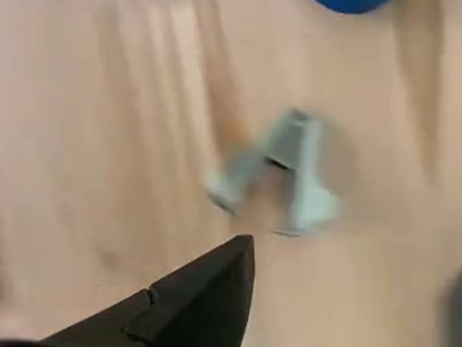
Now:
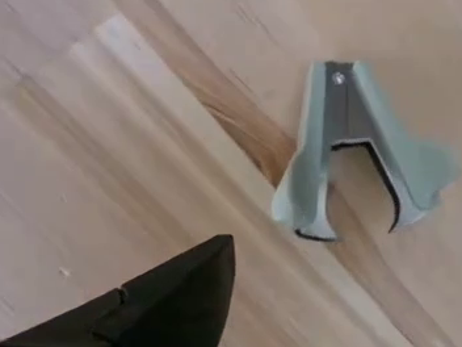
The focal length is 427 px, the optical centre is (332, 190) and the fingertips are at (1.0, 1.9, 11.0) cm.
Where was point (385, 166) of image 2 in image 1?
[293, 190]
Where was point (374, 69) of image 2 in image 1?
[326, 131]
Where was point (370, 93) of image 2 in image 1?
[311, 144]
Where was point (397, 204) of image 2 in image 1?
[287, 217]
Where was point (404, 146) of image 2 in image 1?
[311, 184]
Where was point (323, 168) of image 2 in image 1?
[254, 169]
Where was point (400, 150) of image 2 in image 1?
[307, 184]
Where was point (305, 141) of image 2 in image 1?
[253, 143]
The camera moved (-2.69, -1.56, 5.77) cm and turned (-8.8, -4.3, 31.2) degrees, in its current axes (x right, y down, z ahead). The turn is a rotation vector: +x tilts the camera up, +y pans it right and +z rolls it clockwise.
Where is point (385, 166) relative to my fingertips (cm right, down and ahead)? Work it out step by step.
Same point in image 1: (293, 190)
Lens distortion: small
Without the rotation = (293, 190) rotated by (8.8, 4.3, -31.2) degrees = (312, 139)
Disparity in x = 312 − 385 = -73 px
Pixels from centre = 312 − 332 = -20 px
Depth = (focal length × move right − pixels from centre × move ahead) ÷ disparity = (427 × (-2.69) − (-20) × 5.77) ÷ (-73) = (-1148.63 − (-115.4)) ÷ (-73) = -1033.23 ÷ (-73) = 14.2 cm
Right of the camera = (x − centre x) × depth ÷ focal length = (385 − 332) × 14.2 ÷ 427 = 1.8 cm
Down from the camera = (y − centre y) × depth ÷ focal length = (166 − 190) × 14.2 ÷ 427 = -0.8 cm
Offset = (right, down, depth) − fingertips = (1.8, -0.8, 14.2) − (1.0, 1.9, 11.0) = (0.8, -2.7, 3.2) cm
Is that point where the fingertips would close? no
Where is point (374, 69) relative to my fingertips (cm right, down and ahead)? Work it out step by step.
Same point in image 1: (326, 131)
Lens distortion: small
Without the rotation = (326, 131) rotated by (8.8, 4.3, -31.2) degrees = (308, 69)
Disparity in x = 308 − 374 = -66 px
Pixels from centre = 308 − 332 = -24 px
Depth = (focal length × move right − pixels from centre × move ahead) ÷ disparity = (427 × (-2.69) − (-24) × 5.77) ÷ (-66) = (-1148.63 − (-138.48)) ÷ (-66) = -1010.15 ÷ (-66) = 15.3 cm
Right of the camera = (x − centre x) × depth ÷ focal length = (374 − 332) × 15.3 ÷ 427 = 1.5 cm
Down from the camera = (y − centre y) × depth ÷ focal length = (69 − 190) × 15.3 ÷ 427 = -4.3 cm
Offset = (right, down, depth) − fingertips = (1.5, -4.3, 15.3) − (1.0, 1.9, 11.0) = (0.5, -6.2, 4.3) cm
Is that point where the fingertips would close? no
